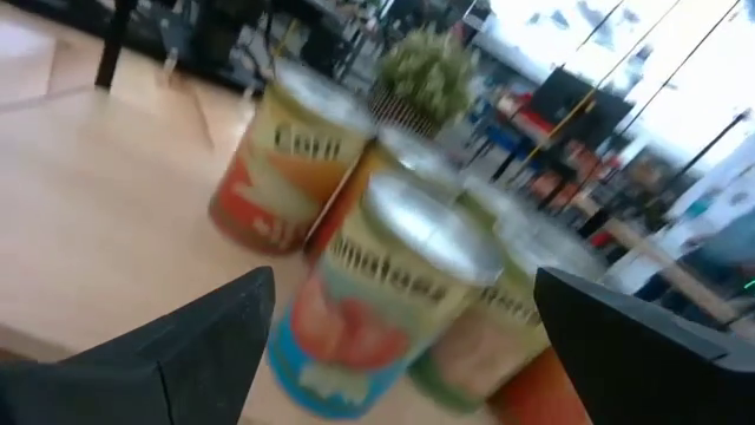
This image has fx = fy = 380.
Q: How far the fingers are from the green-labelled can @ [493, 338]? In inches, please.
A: 4 inches
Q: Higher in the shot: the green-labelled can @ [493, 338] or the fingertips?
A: The fingertips
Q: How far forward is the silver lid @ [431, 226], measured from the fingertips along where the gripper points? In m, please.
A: 0.06 metres
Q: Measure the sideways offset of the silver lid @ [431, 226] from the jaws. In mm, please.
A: Right by 14 millimetres
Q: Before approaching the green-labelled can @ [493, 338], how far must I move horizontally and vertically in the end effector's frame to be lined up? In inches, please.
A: Right by 2 inches, down by 3 inches
